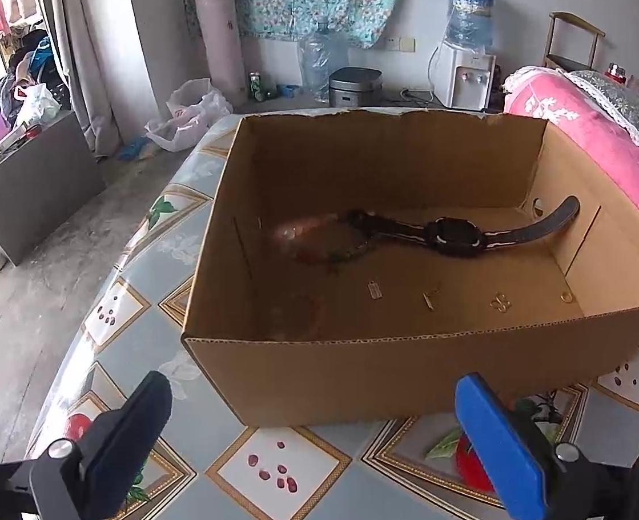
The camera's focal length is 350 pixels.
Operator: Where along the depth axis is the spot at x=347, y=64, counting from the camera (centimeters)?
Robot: 172 centimeters
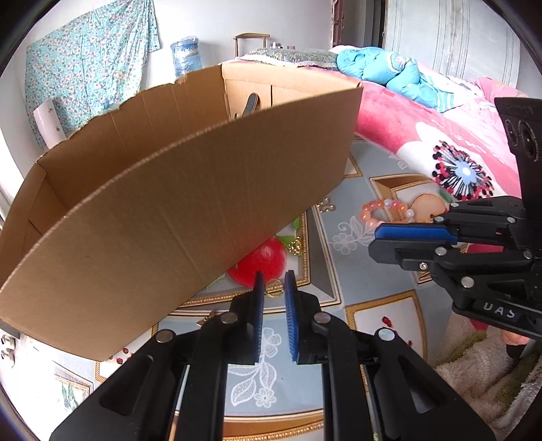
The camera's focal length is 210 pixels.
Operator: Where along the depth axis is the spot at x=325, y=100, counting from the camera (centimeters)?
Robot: 11 centimeters
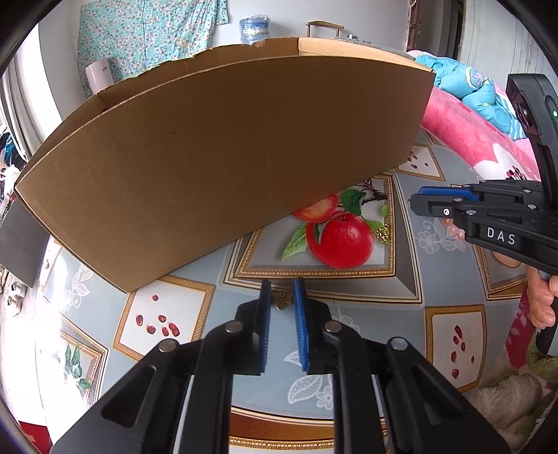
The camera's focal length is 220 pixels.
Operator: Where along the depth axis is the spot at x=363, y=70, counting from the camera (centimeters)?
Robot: 8 centimeters
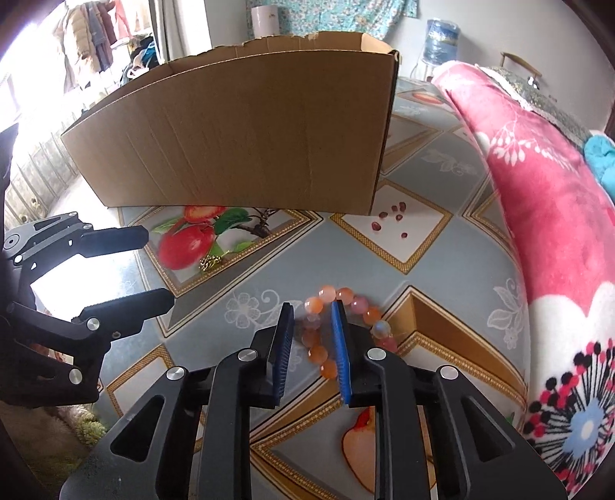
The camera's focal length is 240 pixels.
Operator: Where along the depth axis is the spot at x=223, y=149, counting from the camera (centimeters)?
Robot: 13 centimeters
